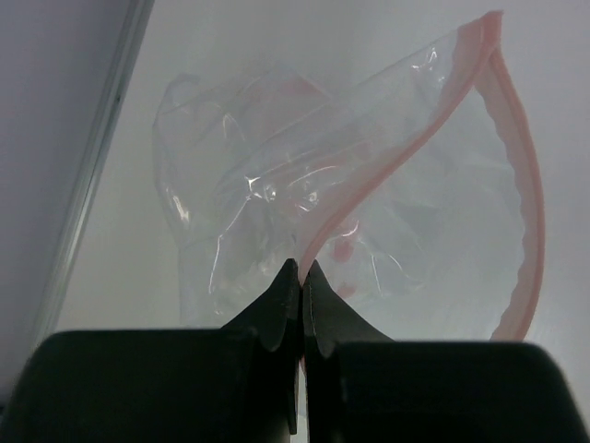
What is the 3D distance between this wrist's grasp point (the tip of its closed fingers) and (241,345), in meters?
0.114

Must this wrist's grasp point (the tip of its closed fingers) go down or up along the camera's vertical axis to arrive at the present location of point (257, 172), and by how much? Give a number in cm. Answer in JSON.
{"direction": "up", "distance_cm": 7.3}

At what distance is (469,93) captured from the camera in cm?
35.6

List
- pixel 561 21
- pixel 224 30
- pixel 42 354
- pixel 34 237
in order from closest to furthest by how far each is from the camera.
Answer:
pixel 42 354, pixel 561 21, pixel 224 30, pixel 34 237

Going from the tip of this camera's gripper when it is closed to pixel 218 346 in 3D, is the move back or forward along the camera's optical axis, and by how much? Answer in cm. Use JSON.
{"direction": "back", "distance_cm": 11.6}

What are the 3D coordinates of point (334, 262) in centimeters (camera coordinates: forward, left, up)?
(36.6, -3.5, -4.1)

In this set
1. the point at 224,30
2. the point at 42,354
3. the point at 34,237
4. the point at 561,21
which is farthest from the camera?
the point at 34,237

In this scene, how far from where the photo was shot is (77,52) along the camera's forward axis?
44.4 cm

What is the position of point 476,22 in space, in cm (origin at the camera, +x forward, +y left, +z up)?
(35.4, -17.6, 19.8)

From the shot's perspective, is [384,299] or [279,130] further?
[279,130]

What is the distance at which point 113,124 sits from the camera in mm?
452

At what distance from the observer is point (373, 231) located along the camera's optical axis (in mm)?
358

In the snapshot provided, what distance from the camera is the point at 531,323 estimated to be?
327mm

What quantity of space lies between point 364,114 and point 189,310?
0.285 metres

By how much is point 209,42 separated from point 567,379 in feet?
1.654

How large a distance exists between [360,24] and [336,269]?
0.260 meters

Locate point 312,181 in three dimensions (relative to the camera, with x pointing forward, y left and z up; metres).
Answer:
(0.374, -0.013, 0.042)

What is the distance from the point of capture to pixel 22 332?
473 mm

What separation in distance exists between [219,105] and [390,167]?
0.205 meters

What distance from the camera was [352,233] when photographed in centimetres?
36.3

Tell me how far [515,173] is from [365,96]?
0.165 metres

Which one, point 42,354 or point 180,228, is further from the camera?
point 180,228

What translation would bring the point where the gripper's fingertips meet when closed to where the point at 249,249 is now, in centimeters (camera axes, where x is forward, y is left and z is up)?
(23.9, 5.5, -1.0)

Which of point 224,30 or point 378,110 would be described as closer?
point 378,110

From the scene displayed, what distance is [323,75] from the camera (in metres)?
0.388

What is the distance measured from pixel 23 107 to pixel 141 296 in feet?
0.830

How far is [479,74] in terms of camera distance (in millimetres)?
353
